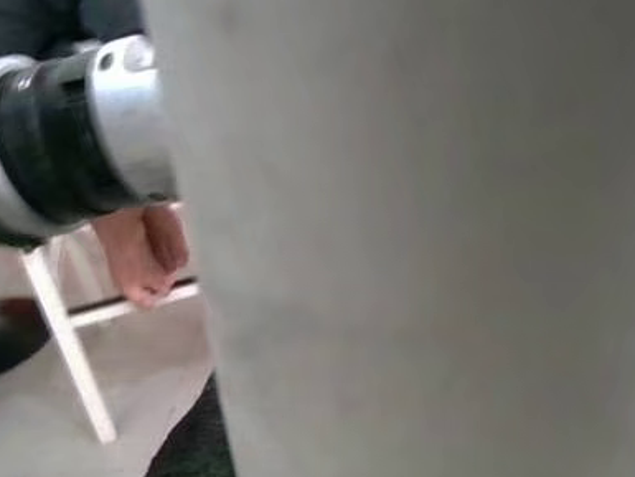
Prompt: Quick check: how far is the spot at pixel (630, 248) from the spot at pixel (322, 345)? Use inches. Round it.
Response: approx. 1 in

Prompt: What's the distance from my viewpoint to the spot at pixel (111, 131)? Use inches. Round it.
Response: approx. 9 in

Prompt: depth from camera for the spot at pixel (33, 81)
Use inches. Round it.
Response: approx. 10 in

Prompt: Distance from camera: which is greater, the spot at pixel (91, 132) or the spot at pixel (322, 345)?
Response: the spot at pixel (91, 132)

